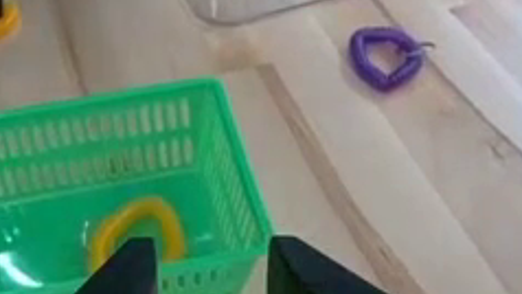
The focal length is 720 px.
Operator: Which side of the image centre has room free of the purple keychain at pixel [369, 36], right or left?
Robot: left
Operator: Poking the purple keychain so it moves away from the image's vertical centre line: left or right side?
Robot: left
